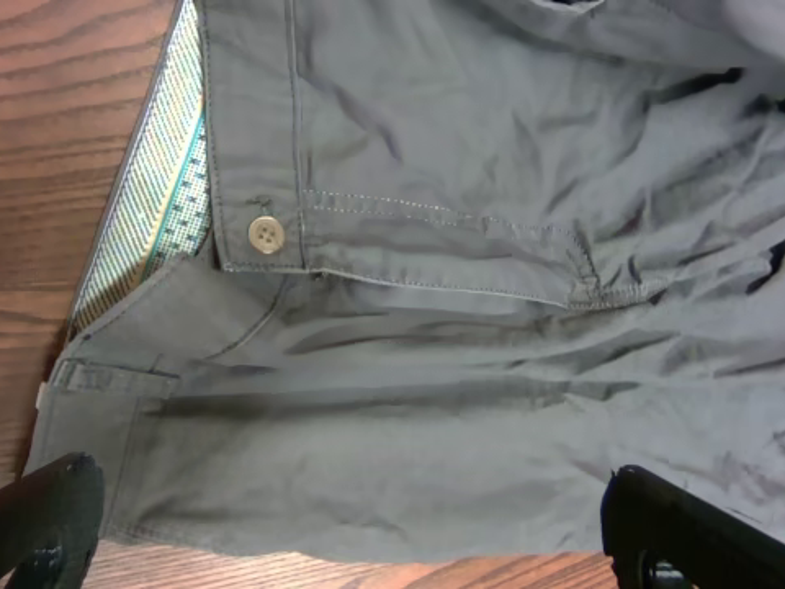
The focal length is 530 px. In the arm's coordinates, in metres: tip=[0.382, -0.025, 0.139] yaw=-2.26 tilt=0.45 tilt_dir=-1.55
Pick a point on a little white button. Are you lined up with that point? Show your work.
Little white button: at (265, 228)
Where the gripper would land: (241, 321)
Gap right in the picture ≈ 0.011 m
Gap up in the picture ≈ 0.039 m
Picture right, in the arm's axes = (cos(yaw), sin(yaw)) = (cos(-2.26), sin(-2.26)) = (-0.636, -0.772)
Picture up, in the arm's axes = (-sin(yaw), cos(yaw)) = (0.772, -0.636)
Move = gap right × picture right + gap up × picture up = 0.011 × (-0.636, -0.772) + 0.039 × (0.772, -0.636) = (0.023, -0.033) m
Target = tip + move = (0.382, -0.025) + (0.023, -0.033) = (0.405, -0.058) m
Distance to move = √(0.023² + (-0.033)²) = 0.040 m
Lined up (within 0.02 m)? 0.040 ≥ 0.02, so no
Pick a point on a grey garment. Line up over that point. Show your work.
Grey garment: at (524, 321)
Where the gripper would land: (241, 321)
Gap right in the picture ≈ 0.145 m
Gap up in the picture ≈ -0.010 m
Picture right, in the arm's axes = (cos(yaw), sin(yaw)) = (cos(-2.26), sin(-2.26)) = (-0.636, -0.772)
Picture up, in the arm's axes = (-sin(yaw), cos(yaw)) = (0.772, -0.636)
Move = gap right × picture right + gap up × picture up = 0.145 × (-0.636, -0.772) + (-0.010) × (0.772, -0.636) = (-0.100, -0.106) m
Target = tip + move = (0.382, -0.025) + (-0.100, -0.106) = (0.282, -0.131) m
Distance to move = √((-0.100)² + (-0.106)²) = 0.146 m
Lined up already (within 0.02 m)? 0.146 ≥ 0.02, so no
